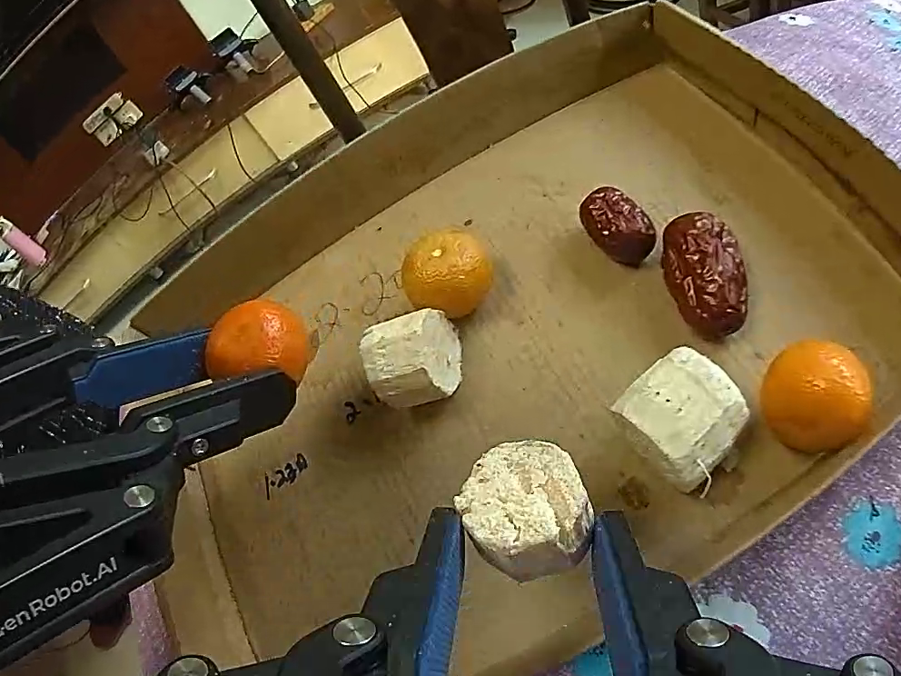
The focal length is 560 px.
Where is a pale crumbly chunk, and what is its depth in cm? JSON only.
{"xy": [527, 521], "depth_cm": 11.3}
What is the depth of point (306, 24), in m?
1.391
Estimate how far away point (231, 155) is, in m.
1.360
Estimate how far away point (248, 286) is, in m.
0.242
